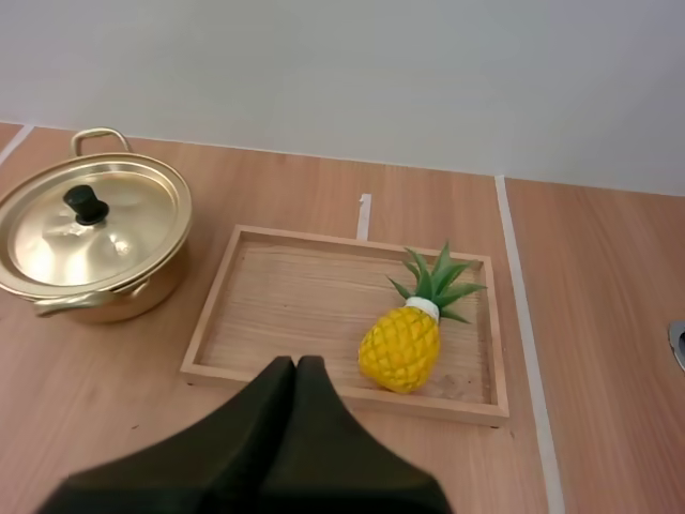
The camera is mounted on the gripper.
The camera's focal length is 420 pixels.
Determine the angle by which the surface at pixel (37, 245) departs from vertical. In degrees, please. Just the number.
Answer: 81
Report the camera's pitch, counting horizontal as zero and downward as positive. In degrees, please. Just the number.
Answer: 53
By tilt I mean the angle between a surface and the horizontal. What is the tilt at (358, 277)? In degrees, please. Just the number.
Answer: 1
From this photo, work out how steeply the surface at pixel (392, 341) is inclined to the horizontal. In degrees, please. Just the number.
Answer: 15
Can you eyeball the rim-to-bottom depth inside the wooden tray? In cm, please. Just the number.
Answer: 1.6
